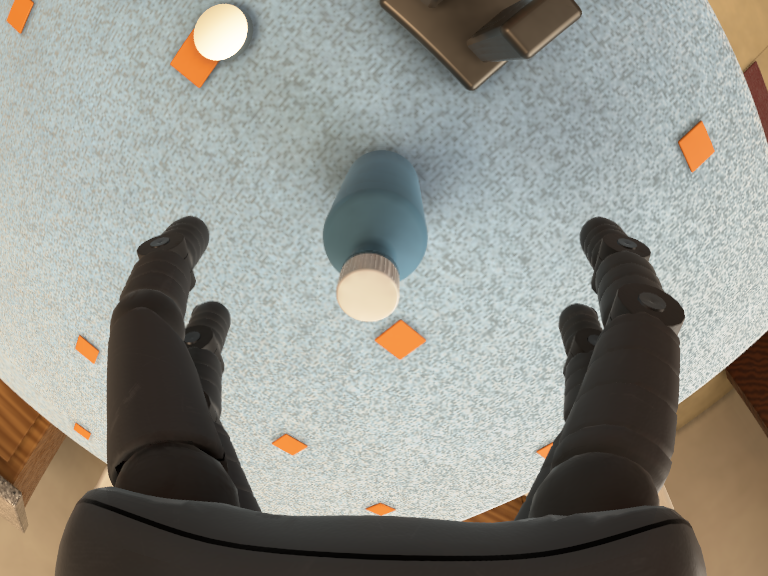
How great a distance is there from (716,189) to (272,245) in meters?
0.428

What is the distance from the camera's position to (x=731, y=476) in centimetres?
123.8

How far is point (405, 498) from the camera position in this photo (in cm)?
54.5

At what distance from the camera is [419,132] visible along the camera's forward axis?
269mm

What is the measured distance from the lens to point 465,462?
48.5 centimetres

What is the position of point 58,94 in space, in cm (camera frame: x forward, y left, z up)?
(24.0, 30.8, 18.3)

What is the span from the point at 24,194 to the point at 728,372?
2456 mm

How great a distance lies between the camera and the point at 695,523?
124.7cm

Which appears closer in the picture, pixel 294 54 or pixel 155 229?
pixel 294 54

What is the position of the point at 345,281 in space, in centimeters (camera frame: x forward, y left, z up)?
(15.2, 1.5, 0.3)

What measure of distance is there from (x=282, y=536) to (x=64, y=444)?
278.0cm

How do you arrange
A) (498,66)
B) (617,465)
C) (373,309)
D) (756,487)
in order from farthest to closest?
(756,487)
(498,66)
(373,309)
(617,465)

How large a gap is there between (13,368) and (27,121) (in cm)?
48.6

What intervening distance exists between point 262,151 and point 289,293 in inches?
5.18

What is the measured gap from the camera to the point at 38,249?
329 mm

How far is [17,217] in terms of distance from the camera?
1.006ft

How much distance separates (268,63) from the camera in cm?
24.2

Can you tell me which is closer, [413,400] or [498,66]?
[498,66]

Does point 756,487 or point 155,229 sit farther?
point 756,487

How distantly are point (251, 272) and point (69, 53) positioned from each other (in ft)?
0.930

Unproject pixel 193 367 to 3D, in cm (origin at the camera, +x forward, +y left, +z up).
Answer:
(6.7, 3.7, -1.5)

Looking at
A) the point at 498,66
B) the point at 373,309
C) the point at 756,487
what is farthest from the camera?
the point at 756,487

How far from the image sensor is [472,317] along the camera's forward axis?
35.5cm
